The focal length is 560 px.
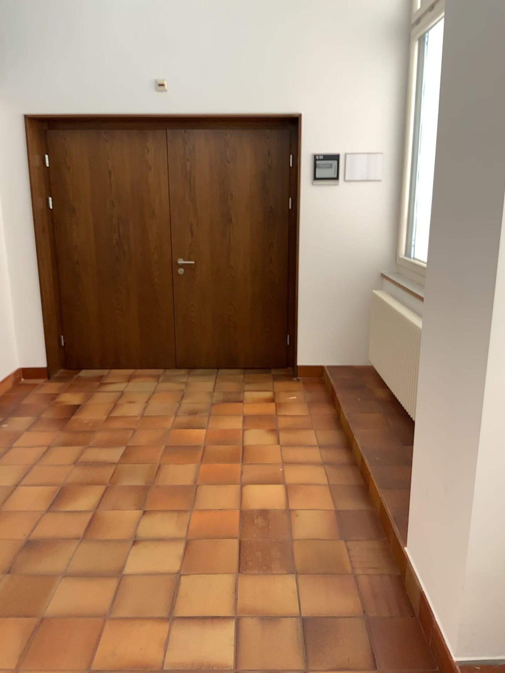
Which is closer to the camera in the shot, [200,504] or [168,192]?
[200,504]

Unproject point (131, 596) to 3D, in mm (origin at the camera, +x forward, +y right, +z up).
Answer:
(2281, -485, -1082)

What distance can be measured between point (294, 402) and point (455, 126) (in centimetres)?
292

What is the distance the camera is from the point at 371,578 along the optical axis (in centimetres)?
239

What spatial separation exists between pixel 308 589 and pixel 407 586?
41 centimetres

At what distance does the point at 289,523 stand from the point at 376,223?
9.15ft

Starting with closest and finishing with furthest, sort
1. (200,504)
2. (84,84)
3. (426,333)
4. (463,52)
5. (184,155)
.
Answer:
(463,52) < (426,333) < (200,504) < (84,84) < (184,155)

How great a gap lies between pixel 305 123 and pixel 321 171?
1.28 ft

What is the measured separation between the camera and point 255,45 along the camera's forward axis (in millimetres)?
4391

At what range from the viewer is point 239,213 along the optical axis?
4938mm

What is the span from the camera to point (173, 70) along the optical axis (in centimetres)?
443

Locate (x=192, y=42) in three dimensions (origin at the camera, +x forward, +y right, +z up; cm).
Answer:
(439, -46, 223)

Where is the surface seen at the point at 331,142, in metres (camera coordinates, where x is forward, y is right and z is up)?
(4.55, 0.64, 1.51)

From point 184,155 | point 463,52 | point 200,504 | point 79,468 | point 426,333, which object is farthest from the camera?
point 184,155

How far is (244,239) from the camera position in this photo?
16.3 feet

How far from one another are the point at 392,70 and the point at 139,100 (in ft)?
6.58

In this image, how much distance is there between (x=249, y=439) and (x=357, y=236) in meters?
2.01

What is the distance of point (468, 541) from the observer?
1.73 meters

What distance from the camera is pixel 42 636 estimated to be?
82.4 inches

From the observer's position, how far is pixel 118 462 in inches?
134

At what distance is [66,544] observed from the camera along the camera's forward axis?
2.62m

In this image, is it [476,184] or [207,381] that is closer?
[476,184]
